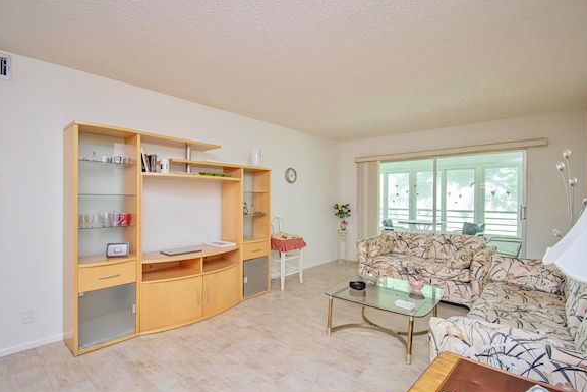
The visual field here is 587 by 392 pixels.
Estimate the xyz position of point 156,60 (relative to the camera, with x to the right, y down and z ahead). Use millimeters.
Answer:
(-1207, -1185, 2555)

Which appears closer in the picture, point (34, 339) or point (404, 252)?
point (34, 339)

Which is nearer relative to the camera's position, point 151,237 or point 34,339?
point 34,339

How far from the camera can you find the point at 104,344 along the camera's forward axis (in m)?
2.53

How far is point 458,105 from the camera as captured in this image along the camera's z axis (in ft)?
12.4

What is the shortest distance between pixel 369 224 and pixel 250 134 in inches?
118

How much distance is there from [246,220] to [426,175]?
3338mm

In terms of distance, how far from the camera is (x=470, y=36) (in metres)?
2.19

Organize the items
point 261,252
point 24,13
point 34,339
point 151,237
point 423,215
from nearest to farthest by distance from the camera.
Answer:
point 24,13 → point 34,339 → point 151,237 → point 261,252 → point 423,215

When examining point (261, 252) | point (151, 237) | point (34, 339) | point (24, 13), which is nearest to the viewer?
point (24, 13)

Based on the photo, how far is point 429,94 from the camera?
337cm

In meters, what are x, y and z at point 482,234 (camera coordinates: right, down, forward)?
(3.03, 0.62, 4.75)

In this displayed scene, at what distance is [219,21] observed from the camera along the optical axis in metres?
1.99

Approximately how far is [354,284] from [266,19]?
2496 mm

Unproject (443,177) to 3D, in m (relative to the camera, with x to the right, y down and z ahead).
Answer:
(2.58, -0.31, 5.13)

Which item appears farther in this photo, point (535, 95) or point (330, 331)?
point (535, 95)

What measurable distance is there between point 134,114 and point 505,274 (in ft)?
14.0

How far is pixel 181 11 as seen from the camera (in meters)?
1.89

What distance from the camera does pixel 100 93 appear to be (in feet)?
9.55

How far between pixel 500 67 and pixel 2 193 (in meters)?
4.46

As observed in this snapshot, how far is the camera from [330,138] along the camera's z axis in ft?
19.6

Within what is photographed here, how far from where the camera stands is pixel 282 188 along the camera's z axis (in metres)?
4.94

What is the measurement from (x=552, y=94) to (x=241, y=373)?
14.2ft
